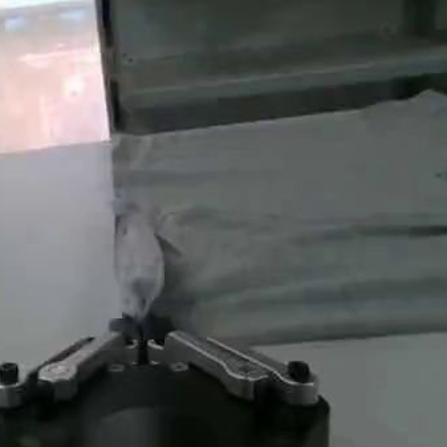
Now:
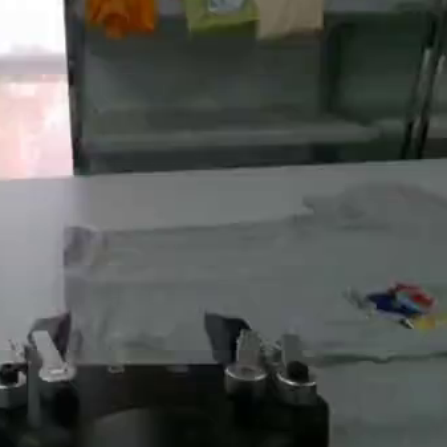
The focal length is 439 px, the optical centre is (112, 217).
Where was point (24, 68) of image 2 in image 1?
[43, 19]
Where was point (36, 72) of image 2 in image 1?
[57, 23]
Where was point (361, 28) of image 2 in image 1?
out of view
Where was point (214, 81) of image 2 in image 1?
[272, 13]
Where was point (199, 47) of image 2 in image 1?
out of view
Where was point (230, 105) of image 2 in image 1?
[292, 41]
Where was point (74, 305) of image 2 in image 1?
hidden
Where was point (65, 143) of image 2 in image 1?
[96, 105]
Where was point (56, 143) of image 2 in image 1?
[86, 106]
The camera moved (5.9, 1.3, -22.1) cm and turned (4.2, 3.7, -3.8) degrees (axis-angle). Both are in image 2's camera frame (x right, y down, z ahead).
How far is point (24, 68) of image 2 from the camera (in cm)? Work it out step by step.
In image 1: (43, 19)
Lens distortion: small
Without the rotation = (43, 19) rotated by (-4.2, -3.7, 3.8) degrees = (28, 50)
Disparity in y = 50 − 68 = -18 px
Pixels from centre = 50 − 217 = -167 px
Depth = (focal length × move down − pixels from centre × move ahead) ÷ disparity = (439 × 1.3 − (-167) × (-22.1)) ÷ (-18) = (570.7 − 3690.7) ÷ (-18) = -3120 ÷ (-18) = 173.3 cm
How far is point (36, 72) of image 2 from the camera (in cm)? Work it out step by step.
In image 1: (57, 23)
Lens distortion: small
Without the rotation = (57, 23) rotated by (-4.2, -3.7, 3.8) degrees = (42, 55)
Disparity in y = 55 − 72 = -17 px
Pixels from centre = 55 − 217 = -162 px
Depth = (focal length × move down − pixels from centre × move ahead) ÷ disparity = (439 × 1.3 − (-162) × (-22.1)) ÷ (-17) = (570.7 − 3580.2) ÷ (-17) = -3009.5 ÷ (-17) = 177.0 cm
